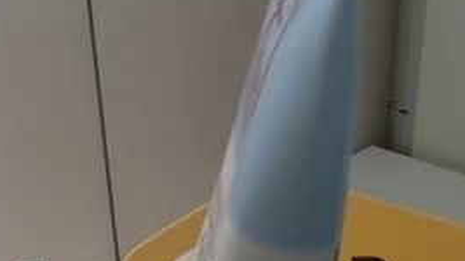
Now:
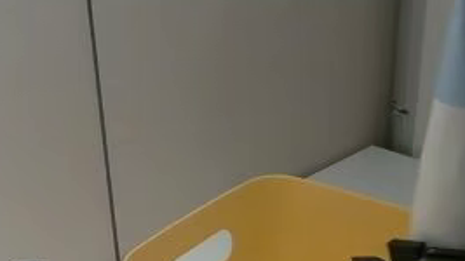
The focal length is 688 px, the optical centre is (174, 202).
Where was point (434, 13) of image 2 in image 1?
[434, 13]
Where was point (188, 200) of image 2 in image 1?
[188, 200]
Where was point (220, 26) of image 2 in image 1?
[220, 26]
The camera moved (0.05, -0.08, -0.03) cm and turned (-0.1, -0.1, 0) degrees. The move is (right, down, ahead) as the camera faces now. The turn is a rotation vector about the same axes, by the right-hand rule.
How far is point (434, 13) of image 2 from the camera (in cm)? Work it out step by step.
In image 1: (434, 13)
Lens distortion: small
Without the rotation = (434, 13) rotated by (0.1, 0.1, 0) degrees = (435, 12)
Parallax in x = 435 - 434 = 1 px, too small to triangulate
Depth ~ 85.9 cm
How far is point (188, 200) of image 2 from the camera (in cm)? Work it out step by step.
In image 1: (188, 200)
Lens distortion: small
Without the rotation = (188, 200) rotated by (0.1, 0.1, 0) degrees = (189, 199)
Parallax in x = 189 - 188 = 1 px, too small to triangulate
Depth ~ 78.1 cm
